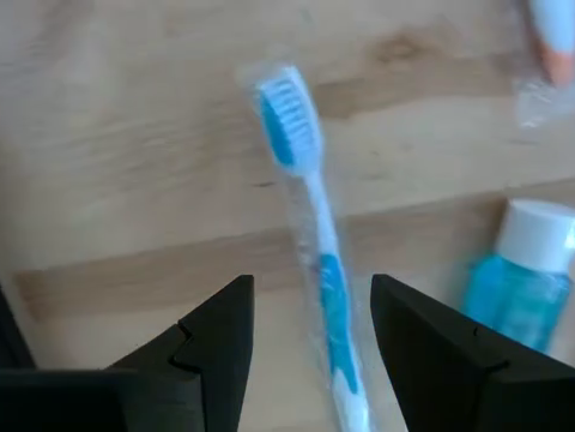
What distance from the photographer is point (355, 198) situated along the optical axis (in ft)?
0.47

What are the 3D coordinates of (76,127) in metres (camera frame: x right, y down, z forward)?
(-0.073, -0.030, 0.132)

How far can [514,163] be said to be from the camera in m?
0.14

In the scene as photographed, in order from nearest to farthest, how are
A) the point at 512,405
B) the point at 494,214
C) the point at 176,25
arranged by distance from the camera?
the point at 512,405 → the point at 176,25 → the point at 494,214

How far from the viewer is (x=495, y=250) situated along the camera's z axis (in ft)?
0.48

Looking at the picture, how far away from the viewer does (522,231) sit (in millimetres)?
137

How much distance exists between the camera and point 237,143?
5.33 inches

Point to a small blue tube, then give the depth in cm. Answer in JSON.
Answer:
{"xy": [518, 270], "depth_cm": 13.9}

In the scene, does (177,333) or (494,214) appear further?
(494,214)

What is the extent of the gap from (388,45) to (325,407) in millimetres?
149

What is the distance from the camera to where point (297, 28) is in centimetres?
12.5

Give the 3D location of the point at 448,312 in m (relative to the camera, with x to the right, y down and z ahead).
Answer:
(0.033, 0.020, 0.081)

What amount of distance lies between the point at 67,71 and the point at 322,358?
145 mm

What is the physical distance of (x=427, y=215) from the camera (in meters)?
0.15

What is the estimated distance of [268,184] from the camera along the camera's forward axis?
0.460 feet

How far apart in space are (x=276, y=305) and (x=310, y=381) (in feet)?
0.13

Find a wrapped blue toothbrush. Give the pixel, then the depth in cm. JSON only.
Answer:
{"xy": [310, 245], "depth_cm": 14.8}

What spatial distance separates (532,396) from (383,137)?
0.330 feet

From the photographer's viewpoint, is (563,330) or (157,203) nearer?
(157,203)
